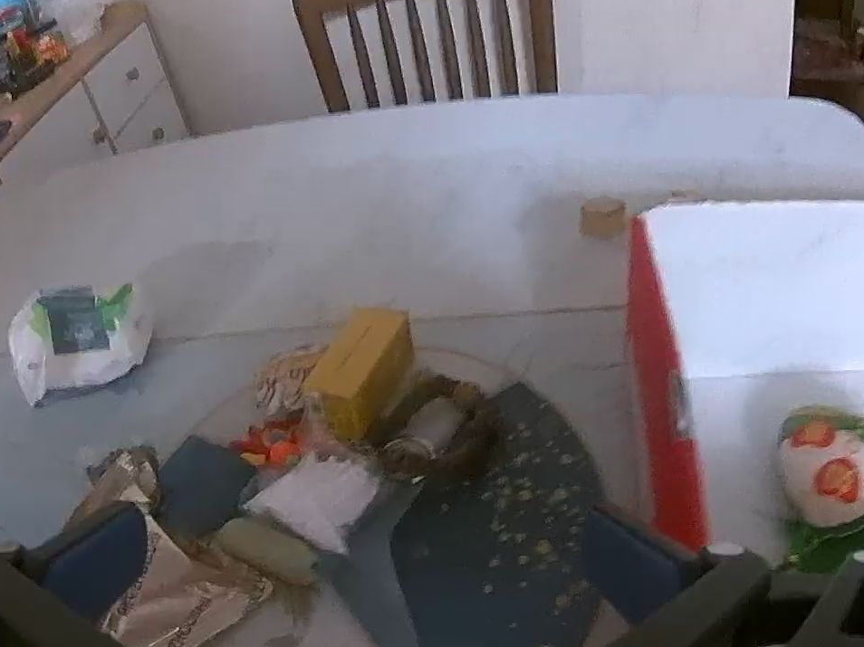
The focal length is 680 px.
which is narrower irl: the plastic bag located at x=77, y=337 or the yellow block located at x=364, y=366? the yellow block
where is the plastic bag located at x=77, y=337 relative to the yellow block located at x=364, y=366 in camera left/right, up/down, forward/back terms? left: 198 mm, up: 18 mm and forward: 89 mm
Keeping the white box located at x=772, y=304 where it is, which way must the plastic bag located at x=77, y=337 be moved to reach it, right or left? right
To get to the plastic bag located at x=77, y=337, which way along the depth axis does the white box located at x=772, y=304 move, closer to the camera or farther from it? farther
